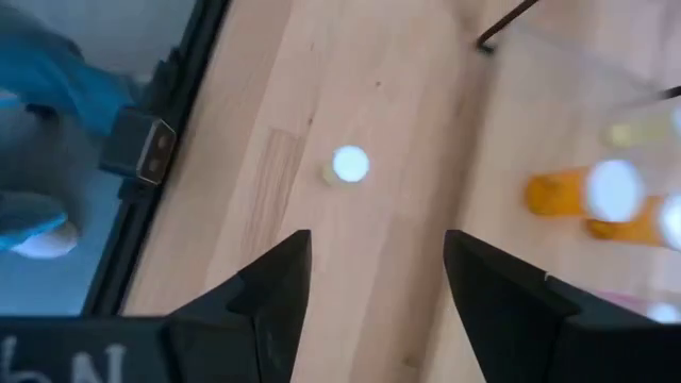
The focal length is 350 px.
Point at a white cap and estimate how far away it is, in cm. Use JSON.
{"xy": [615, 190], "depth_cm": 24.6}
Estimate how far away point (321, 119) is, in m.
0.312
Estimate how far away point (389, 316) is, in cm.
31.2
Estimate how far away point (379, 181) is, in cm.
32.1
